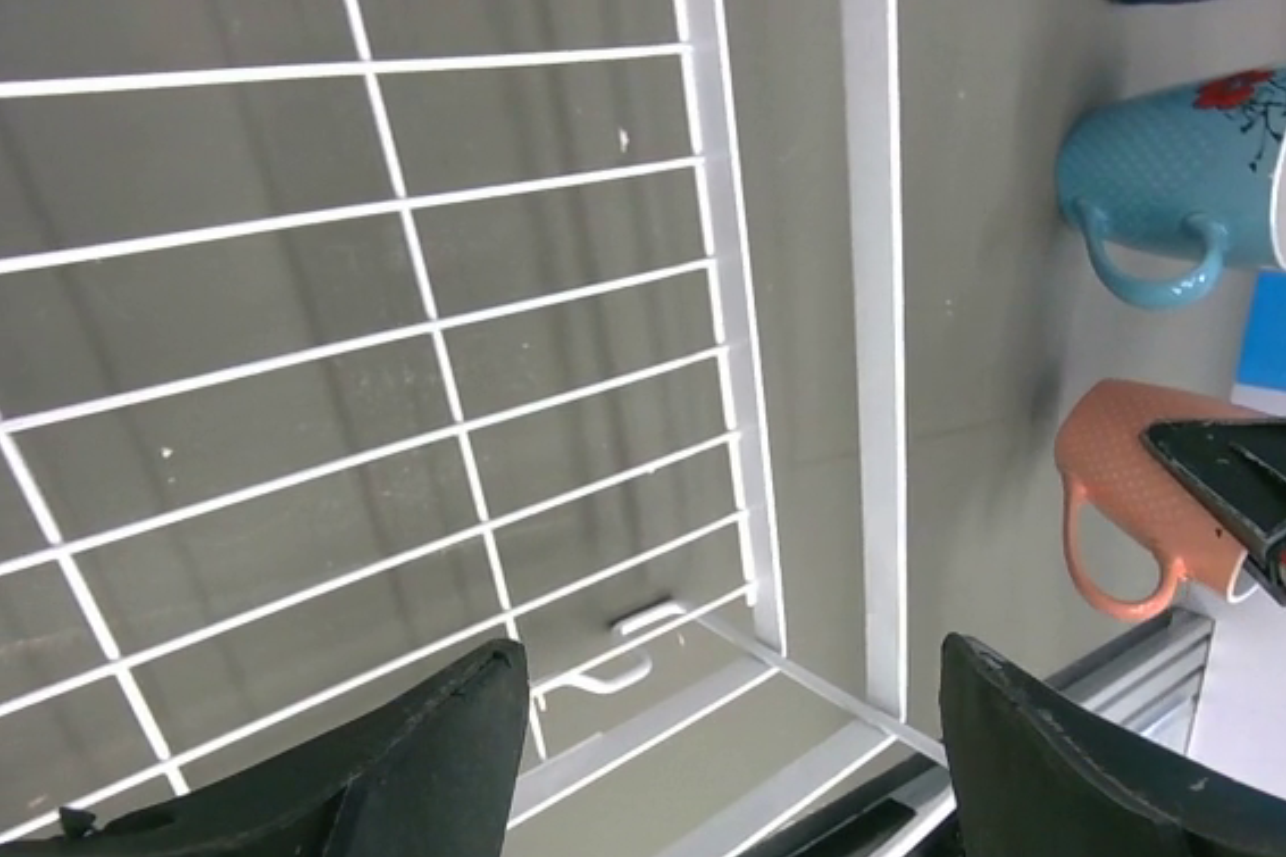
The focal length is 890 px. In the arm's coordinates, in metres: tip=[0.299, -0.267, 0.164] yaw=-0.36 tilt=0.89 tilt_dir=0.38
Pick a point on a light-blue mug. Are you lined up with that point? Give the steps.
Light-blue mug: pixel (1221, 171)
Spot straight below the gripper: (393, 491)
Gap right in the image ≈ 0.311 m
Gap up in the image ≈ 0.094 m
Image right, in the arm's axes = (cos(yaw), sin(yaw)) = (cos(-0.36), sin(-0.36)) = (0.936, -0.352)
Image up, in the arm's axes = (-sin(yaw), cos(yaw)) = (0.352, 0.936)
Move = gap right × image right + gap up × image up = 0.311 × (0.936, -0.352) + 0.094 × (0.352, 0.936) = (0.324, -0.021) m
New position = tip + move = (0.299, -0.267) + (0.324, -0.021) = (0.623, -0.288) m
Length of the move = √(0.324² + (-0.021)²) = 0.325 m
Lined up (within 0.02 m)? 0.325 ≥ 0.02, so no
